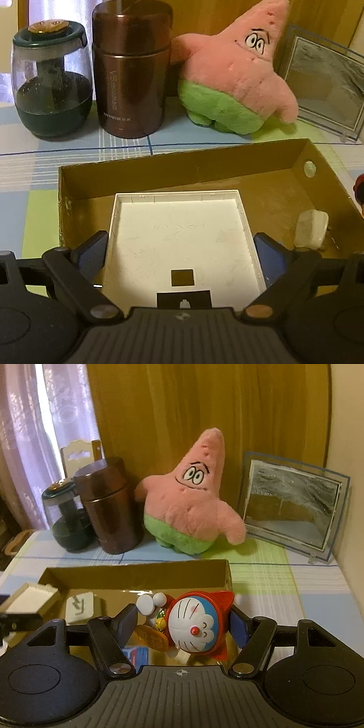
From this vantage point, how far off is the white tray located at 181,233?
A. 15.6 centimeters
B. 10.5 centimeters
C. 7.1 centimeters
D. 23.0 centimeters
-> A
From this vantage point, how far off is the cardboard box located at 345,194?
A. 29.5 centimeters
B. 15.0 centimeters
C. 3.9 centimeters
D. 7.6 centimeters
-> A
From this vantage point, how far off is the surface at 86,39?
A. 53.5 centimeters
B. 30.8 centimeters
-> B
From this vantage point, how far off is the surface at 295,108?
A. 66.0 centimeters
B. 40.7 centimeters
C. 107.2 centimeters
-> B
